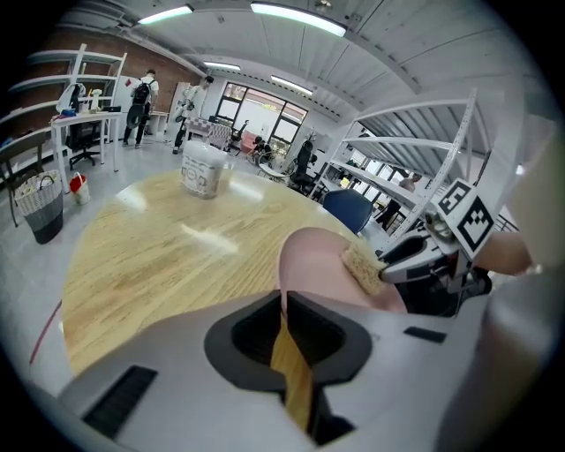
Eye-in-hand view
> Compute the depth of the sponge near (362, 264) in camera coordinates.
Approx. 0.199 m.
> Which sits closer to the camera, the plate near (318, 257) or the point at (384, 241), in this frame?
The plate near (318, 257).
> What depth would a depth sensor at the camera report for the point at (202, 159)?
Approx. 0.173 m.
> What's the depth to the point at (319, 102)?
Approx. 3.838 m.
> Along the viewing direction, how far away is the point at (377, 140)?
Approx. 1.150 m.
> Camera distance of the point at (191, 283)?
Approx. 0.109 m.
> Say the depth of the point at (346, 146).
Approx. 4.757 m.
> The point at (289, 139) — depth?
Approx. 4.843 m.
